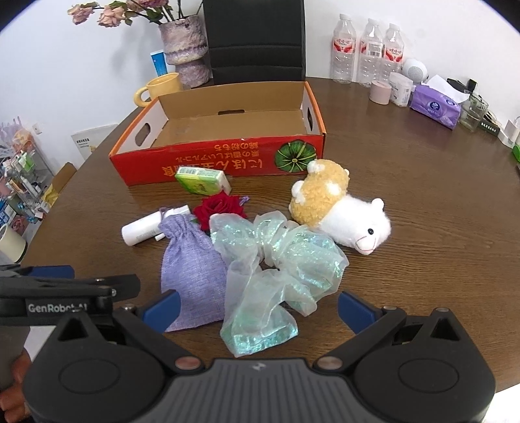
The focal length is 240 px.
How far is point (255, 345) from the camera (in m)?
0.197
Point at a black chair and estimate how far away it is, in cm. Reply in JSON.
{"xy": [256, 39], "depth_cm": 46.4}
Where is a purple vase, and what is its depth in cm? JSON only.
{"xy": [187, 48], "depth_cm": 51.3}
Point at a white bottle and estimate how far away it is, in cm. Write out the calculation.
Position in the image: (140, 231)
Edges: (151, 213), (162, 237)
Apparent size = sqrt((162 - 151)**2 + (237 - 213)**2) = 26 px
Physical size ~ 3.4 cm
Distance from the camera = focal length * physical size / apparent size = 240 * 3.4 / 26 = 31.4 cm
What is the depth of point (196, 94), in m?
0.448
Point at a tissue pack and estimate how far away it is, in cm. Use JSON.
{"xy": [435, 104], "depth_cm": 42.4}
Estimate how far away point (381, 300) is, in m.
0.235
